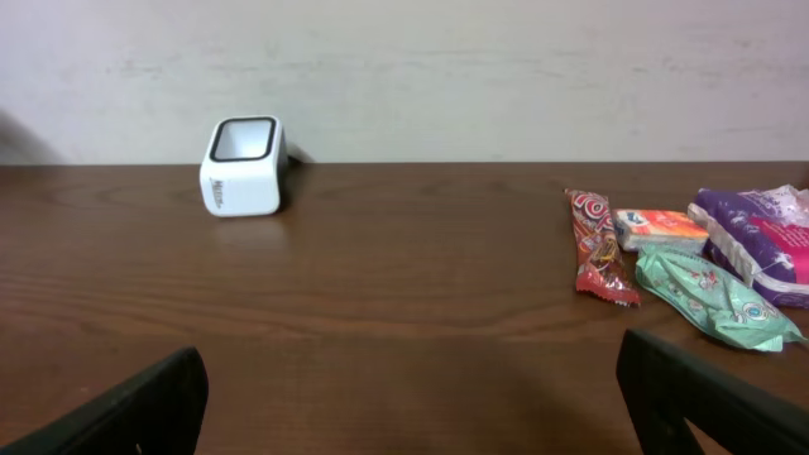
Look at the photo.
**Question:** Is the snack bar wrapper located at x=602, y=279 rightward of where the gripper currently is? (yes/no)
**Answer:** yes

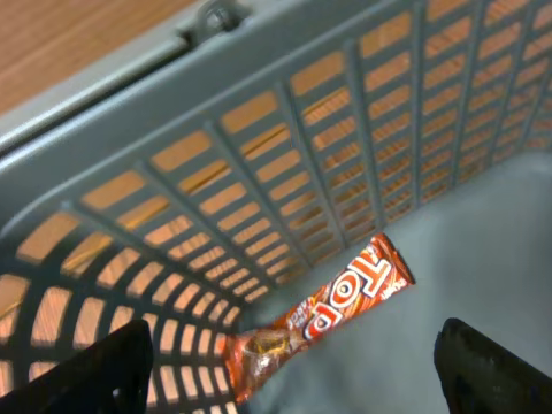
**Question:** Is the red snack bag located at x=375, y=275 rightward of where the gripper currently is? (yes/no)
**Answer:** yes

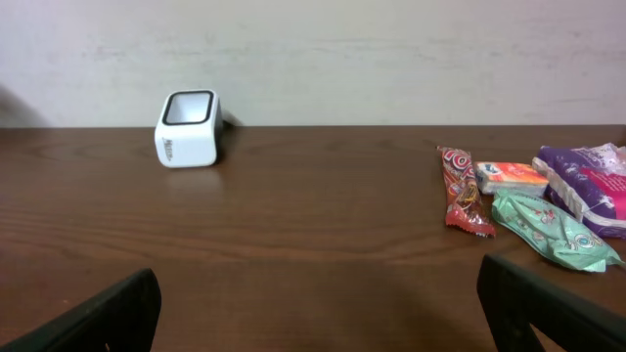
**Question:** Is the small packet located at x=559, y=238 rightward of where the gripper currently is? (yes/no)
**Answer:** yes

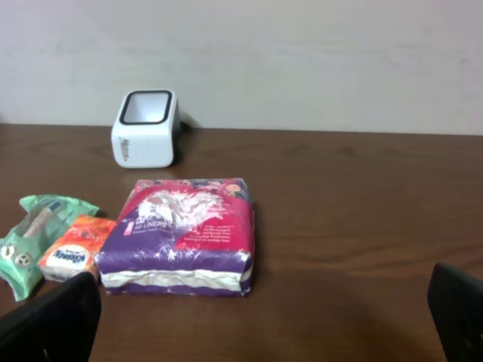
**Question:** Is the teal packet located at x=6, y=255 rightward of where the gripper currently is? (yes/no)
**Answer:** no

